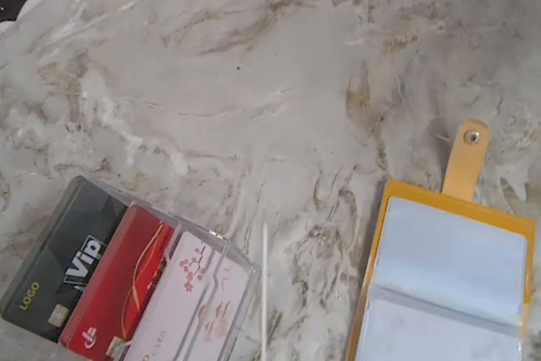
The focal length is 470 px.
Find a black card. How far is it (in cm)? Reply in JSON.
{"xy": [52, 279], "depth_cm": 28.1}
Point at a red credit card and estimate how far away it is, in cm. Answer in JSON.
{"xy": [103, 323], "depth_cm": 27.9}
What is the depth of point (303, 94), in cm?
39.6
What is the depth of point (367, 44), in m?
0.41
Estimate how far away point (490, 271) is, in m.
0.31
